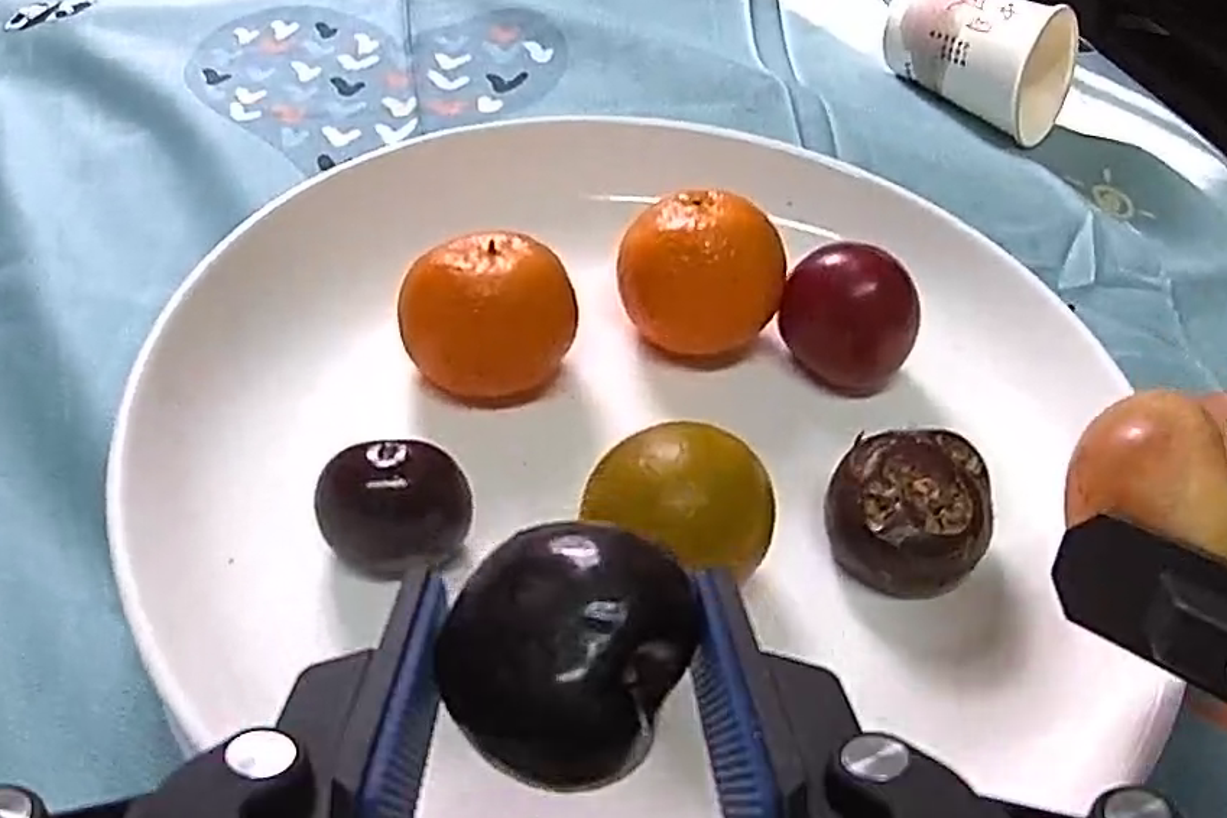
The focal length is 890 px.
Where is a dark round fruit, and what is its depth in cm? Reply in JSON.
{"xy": [390, 505], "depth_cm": 17.5}
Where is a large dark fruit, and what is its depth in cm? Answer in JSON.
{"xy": [560, 648], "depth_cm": 10.2}
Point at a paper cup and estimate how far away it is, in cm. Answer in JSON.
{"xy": [1000, 55], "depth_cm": 34.9}
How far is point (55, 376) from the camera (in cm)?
22.3
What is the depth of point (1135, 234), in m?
0.322
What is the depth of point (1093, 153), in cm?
37.1
